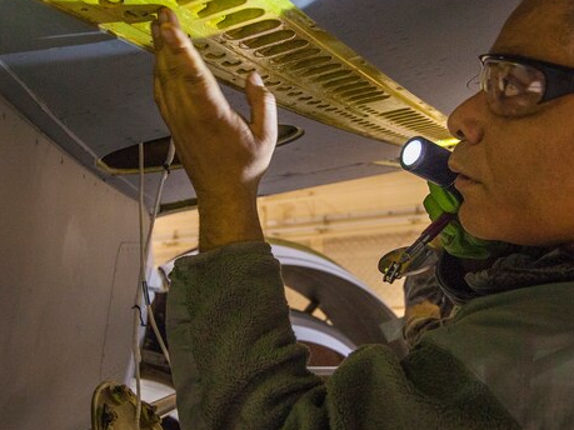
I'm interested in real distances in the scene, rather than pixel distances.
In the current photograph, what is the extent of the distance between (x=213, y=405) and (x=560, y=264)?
39 centimetres

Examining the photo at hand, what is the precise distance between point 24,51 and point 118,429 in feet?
2.01

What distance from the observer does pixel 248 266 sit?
0.70 m

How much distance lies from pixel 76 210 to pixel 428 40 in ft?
2.56

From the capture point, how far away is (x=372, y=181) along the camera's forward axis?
5889mm

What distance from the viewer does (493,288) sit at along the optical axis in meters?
0.75

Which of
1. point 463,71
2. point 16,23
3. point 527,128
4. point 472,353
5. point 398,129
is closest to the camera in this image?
point 472,353

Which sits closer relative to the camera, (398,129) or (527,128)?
(527,128)

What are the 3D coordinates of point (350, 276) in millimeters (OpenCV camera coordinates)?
(264, 258, 2677)

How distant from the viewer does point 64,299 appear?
1.28 m

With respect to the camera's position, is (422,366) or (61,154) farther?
(61,154)

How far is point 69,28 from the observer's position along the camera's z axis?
88cm

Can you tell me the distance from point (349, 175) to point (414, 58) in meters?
0.81

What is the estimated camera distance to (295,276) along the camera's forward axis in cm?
278

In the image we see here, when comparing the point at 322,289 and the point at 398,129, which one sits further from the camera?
the point at 322,289

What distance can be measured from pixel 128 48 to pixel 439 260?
0.55 m

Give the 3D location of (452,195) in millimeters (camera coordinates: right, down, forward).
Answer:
(243, -28, 957)

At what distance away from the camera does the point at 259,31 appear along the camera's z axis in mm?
931

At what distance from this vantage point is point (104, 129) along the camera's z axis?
4.00ft

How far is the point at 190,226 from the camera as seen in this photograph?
6.66m

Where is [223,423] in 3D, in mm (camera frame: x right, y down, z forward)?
(-64, 209, 639)

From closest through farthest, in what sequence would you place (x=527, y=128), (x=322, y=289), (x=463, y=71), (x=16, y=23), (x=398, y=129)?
(x=527, y=128)
(x=16, y=23)
(x=463, y=71)
(x=398, y=129)
(x=322, y=289)

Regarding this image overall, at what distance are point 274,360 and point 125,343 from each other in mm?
1046
